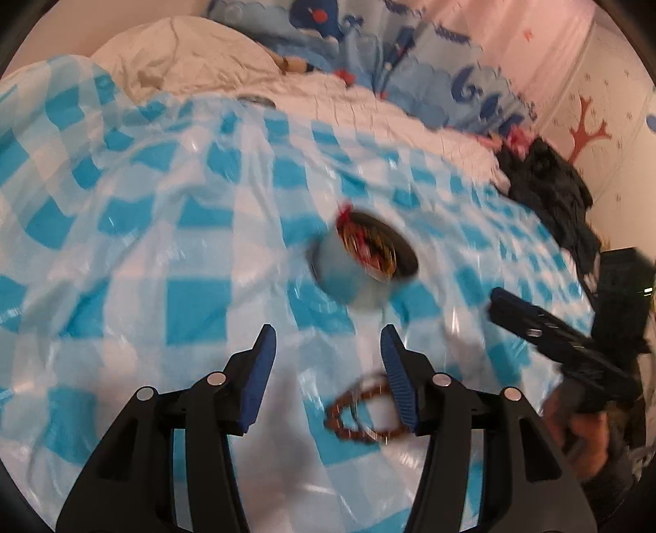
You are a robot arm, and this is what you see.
**Please estimate how far the spot at pixel <507, 374> lies from the checkered sheet at <123, 230>. Answer in m.**
0.417

**Guess how far the checkered sheet at <123, 230> is from the lens. Answer in m.**
0.165

**Looking at this photo, what's the depth of the spot at pixel <533, 270>? Answer in m.**
0.451

